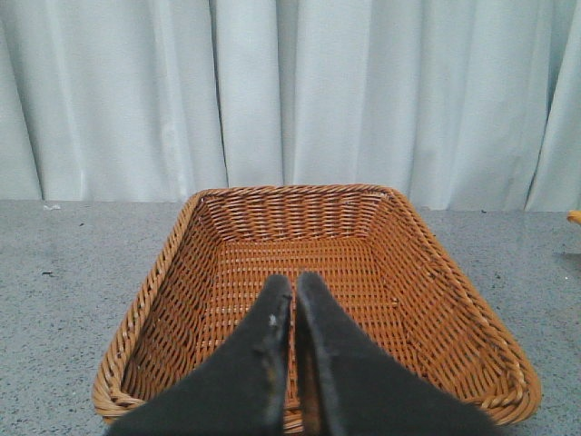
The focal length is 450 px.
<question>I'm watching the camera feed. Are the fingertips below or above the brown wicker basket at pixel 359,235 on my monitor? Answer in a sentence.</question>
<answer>The fingertips appear below the brown wicker basket at pixel 359,235 in the shot.</answer>
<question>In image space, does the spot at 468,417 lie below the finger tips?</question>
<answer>Yes.</answer>
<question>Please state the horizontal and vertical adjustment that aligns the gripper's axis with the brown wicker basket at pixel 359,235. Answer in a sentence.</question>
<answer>The sideways and vertical offset from the gripper's axis to the brown wicker basket at pixel 359,235 is 86mm right and 150mm down.</answer>
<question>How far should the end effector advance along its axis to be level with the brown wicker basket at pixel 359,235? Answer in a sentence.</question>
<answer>Along where the gripper points, the separation between its tips and the brown wicker basket at pixel 359,235 is 376mm.</answer>
